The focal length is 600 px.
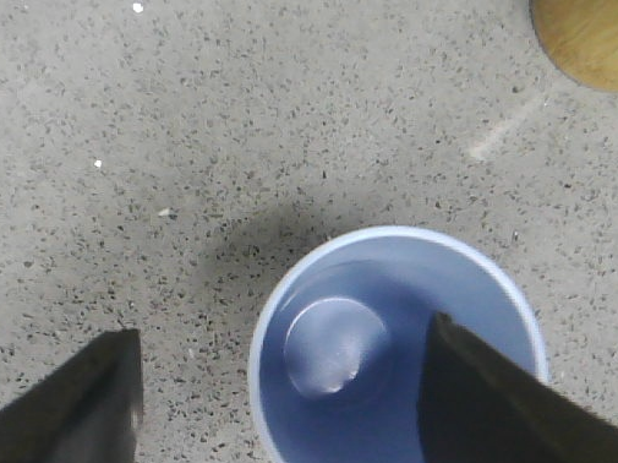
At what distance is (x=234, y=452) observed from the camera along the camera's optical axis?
25.2 cm

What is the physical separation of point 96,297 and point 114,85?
3.77 inches

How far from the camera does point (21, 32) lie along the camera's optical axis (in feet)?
0.880

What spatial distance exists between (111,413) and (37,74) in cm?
21.8

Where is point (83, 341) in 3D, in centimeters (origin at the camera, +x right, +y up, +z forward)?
(-9.5, -4.6, 25.1)

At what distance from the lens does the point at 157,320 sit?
0.841 ft

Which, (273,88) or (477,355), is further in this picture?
(273,88)

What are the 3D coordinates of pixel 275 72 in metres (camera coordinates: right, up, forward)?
(-0.015, 0.074, 0.279)

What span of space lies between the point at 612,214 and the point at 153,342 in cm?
21.6

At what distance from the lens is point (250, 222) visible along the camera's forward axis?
267mm

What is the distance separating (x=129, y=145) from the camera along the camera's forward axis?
0.266m

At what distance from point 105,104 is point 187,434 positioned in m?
0.149

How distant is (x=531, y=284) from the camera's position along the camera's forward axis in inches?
10.91

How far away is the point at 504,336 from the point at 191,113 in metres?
0.167

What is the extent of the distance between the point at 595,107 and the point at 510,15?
0.059 meters

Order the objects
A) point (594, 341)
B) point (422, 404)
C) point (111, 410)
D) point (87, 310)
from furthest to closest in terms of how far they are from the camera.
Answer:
point (594, 341)
point (87, 310)
point (422, 404)
point (111, 410)

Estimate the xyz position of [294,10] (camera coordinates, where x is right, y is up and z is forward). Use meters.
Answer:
(-0.007, 0.105, 0.284)

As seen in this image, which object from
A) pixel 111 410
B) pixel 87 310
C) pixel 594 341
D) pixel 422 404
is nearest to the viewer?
pixel 111 410

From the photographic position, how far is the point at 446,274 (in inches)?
7.69

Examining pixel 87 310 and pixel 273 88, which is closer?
pixel 87 310

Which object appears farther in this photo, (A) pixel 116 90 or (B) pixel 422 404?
(A) pixel 116 90

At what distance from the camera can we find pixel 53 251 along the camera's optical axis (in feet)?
0.839

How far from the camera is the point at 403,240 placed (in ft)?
0.588
